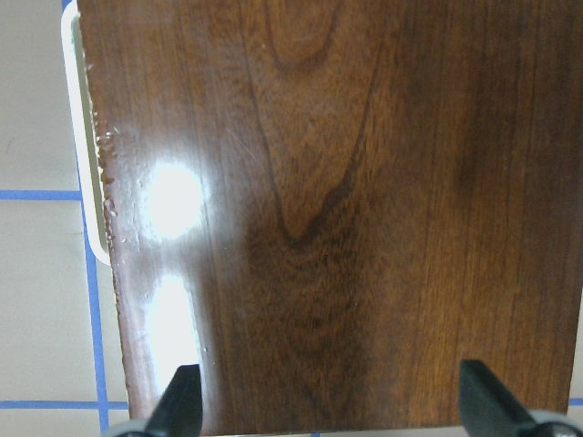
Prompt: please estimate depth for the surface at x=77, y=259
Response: 0.441 meters

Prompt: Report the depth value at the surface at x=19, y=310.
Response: 0.451 meters

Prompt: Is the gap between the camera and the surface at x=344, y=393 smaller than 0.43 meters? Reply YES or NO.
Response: YES

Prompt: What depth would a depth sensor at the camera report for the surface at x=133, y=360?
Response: 0.172 meters

